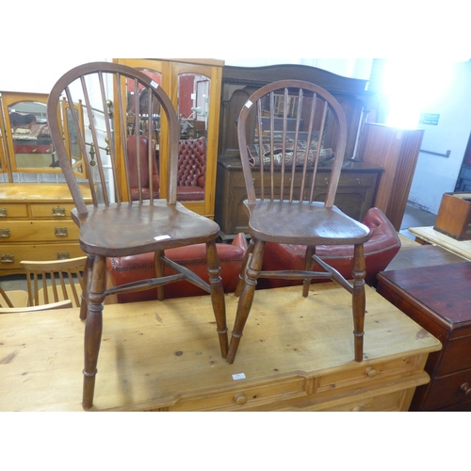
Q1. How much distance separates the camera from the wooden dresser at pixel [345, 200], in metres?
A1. Looks like 4.006 m.

